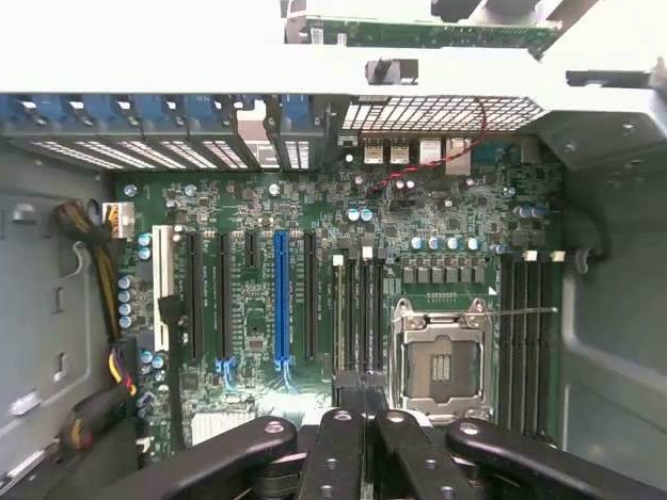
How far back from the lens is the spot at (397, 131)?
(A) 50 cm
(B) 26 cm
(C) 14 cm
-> B
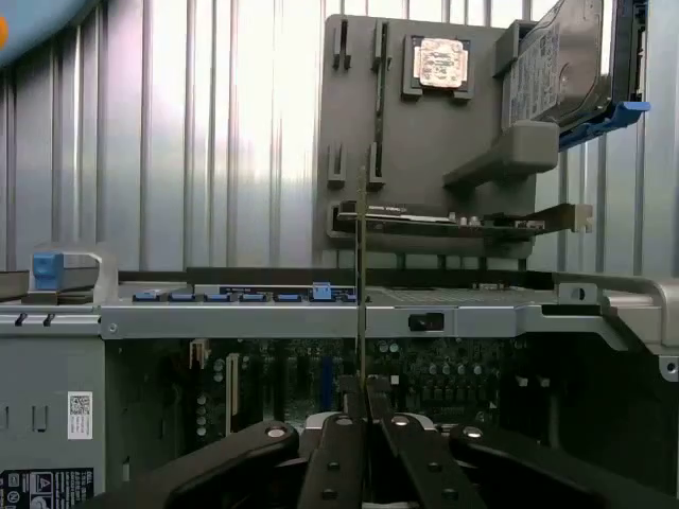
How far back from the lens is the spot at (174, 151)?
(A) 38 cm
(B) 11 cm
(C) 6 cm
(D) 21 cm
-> A
